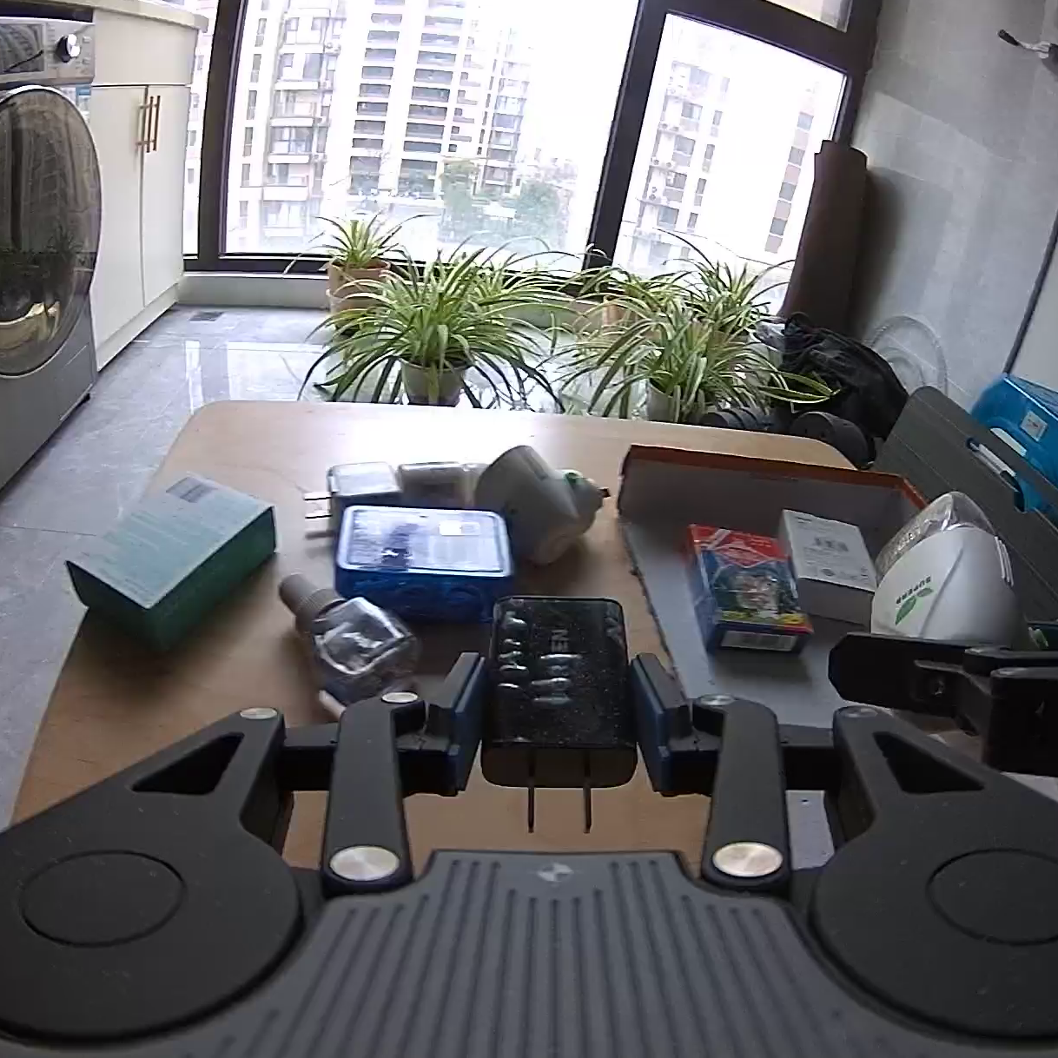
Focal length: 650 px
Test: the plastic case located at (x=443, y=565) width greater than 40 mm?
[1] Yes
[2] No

1

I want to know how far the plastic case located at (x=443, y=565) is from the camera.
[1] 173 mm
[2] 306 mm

2

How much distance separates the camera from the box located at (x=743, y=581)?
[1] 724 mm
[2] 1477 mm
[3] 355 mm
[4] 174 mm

3

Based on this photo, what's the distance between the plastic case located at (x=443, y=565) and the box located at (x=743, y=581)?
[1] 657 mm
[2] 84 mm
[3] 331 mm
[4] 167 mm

4

